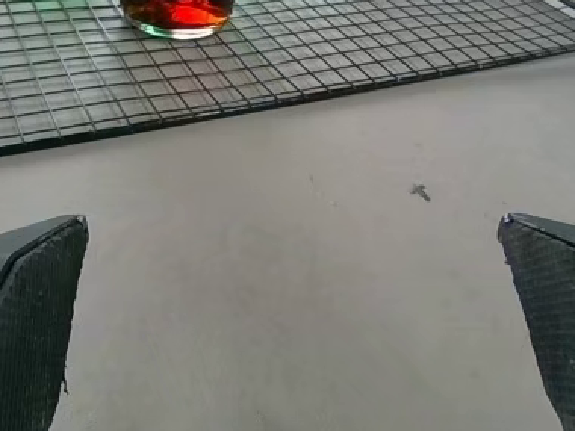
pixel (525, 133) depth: 25.8 centimeters
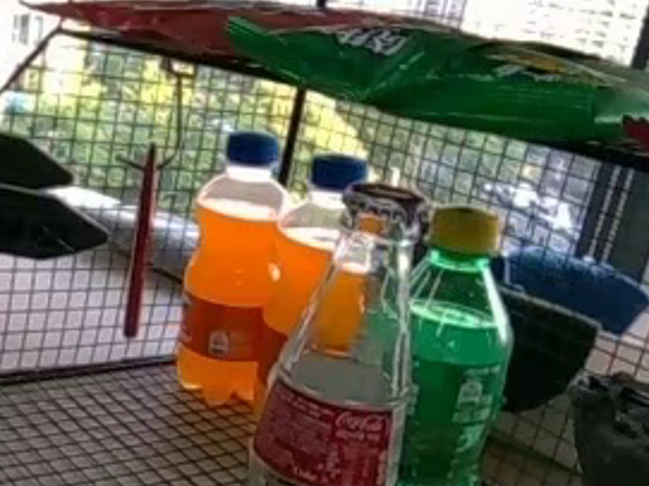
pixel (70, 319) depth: 60.8 centimeters
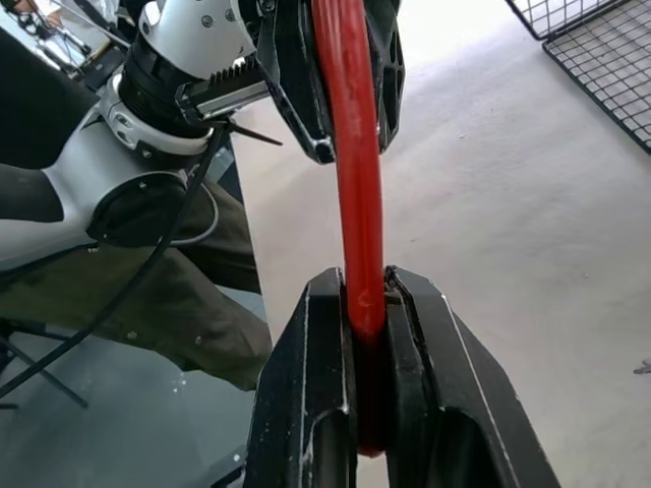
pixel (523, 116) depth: 29.1 centimeters
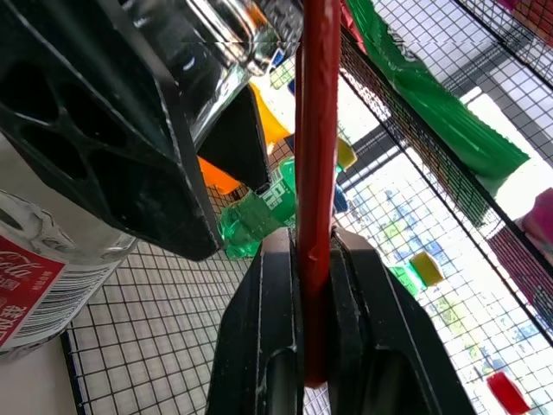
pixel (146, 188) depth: 6.2 centimeters
